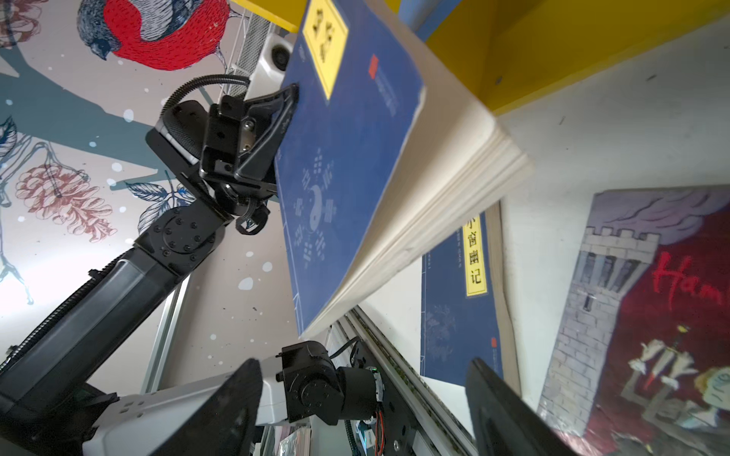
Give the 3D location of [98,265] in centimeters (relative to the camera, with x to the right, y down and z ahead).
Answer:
(-54.8, 8.0, 52.9)

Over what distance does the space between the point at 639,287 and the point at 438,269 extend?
18.5 cm

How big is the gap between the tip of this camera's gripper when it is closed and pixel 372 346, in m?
0.378

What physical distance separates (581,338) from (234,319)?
653 millimetres

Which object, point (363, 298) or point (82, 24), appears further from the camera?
point (82, 24)

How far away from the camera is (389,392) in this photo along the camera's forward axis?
35.6 centimetres

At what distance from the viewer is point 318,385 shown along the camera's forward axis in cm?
32.0

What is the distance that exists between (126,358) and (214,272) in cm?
23.0

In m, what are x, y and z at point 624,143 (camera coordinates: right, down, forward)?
(0.190, -0.055, 0.186)

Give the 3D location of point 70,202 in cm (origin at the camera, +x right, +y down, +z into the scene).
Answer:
(-58.4, -4.0, 51.0)

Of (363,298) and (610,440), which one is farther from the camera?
(610,440)

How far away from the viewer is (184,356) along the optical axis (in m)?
0.585

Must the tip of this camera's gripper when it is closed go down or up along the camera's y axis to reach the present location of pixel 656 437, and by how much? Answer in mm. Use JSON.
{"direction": "down", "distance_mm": 55}

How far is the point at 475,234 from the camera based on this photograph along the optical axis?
27.4cm

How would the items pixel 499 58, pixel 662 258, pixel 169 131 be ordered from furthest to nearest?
pixel 499 58, pixel 169 131, pixel 662 258

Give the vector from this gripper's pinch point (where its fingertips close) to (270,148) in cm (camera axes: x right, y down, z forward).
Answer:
(-6.8, -10.3, 9.5)

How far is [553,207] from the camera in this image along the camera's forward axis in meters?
0.221

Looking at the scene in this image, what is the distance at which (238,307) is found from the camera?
0.618 meters

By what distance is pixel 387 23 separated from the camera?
9.0cm

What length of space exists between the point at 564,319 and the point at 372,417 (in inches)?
11.50

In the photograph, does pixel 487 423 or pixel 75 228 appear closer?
pixel 487 423

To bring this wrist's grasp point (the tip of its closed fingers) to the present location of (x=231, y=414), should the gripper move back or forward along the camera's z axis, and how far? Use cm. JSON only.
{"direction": "back", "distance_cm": 2.1}

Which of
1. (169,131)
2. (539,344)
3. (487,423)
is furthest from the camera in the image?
(169,131)

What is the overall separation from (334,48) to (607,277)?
0.216 meters

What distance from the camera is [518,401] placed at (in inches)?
2.83

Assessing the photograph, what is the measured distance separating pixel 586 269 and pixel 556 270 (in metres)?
0.024

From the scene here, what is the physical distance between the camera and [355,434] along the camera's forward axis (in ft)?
1.372
